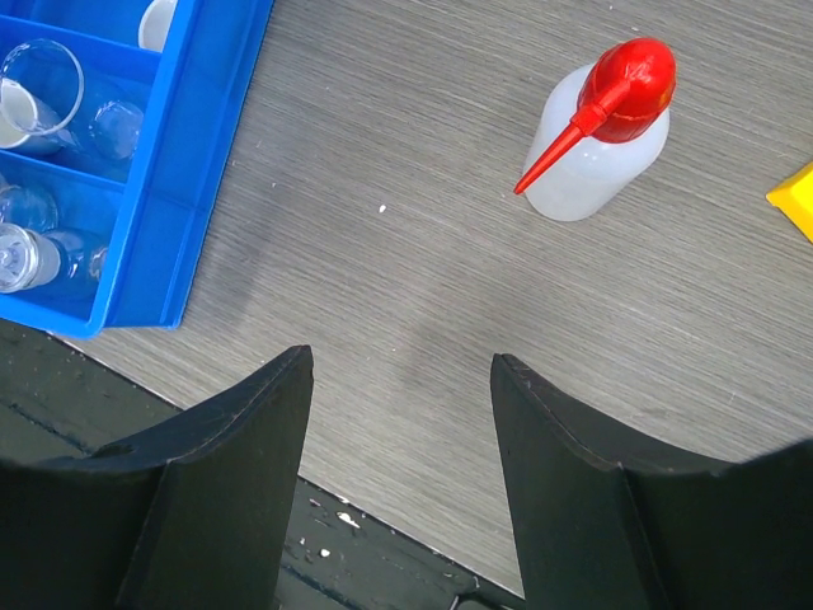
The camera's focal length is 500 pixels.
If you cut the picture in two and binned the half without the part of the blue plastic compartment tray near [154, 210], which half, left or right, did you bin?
right
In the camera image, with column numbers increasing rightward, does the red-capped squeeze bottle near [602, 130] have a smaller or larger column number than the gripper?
larger
